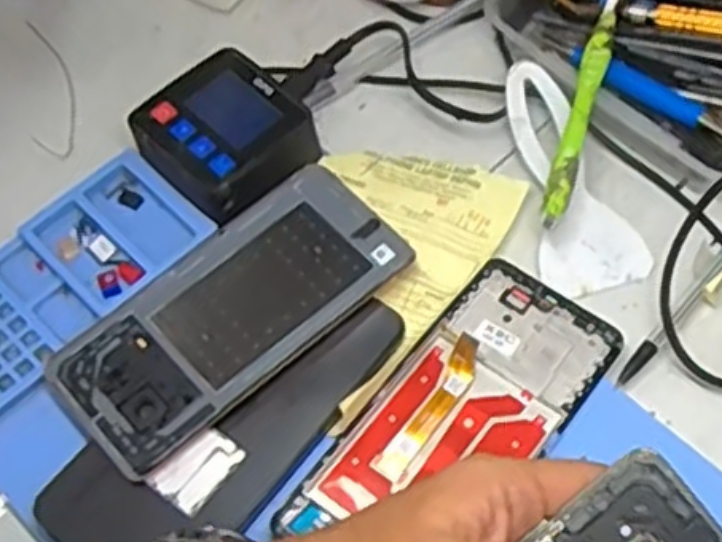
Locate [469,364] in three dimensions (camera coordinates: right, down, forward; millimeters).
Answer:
(48, 42, 413)

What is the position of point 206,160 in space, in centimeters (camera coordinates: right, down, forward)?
(-7.2, -5.1, 45.5)

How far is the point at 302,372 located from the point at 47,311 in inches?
5.13

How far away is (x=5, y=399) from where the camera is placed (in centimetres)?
43.0

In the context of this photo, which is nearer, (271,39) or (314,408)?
(314,408)

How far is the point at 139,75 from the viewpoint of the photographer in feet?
1.79

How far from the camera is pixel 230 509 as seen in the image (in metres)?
0.39

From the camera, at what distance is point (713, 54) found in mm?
475

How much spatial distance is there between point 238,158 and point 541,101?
15.7 cm

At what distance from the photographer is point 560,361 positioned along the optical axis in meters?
0.41

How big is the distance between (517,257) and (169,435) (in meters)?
0.18

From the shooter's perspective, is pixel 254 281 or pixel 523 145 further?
pixel 523 145

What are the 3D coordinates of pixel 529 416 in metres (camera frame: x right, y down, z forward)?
(0.074, 0.063, 0.401)

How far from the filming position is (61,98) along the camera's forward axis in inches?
21.39

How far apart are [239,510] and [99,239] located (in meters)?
0.16

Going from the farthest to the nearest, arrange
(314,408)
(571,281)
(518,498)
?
(571,281), (314,408), (518,498)

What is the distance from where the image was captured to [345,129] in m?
0.51

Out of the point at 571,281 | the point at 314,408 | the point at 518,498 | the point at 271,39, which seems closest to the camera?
the point at 518,498

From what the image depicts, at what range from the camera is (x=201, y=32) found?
0.55m

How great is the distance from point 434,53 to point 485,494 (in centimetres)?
29.8

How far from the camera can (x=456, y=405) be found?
0.41 meters

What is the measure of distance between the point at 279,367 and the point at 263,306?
0.099 ft

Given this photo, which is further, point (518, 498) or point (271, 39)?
point (271, 39)
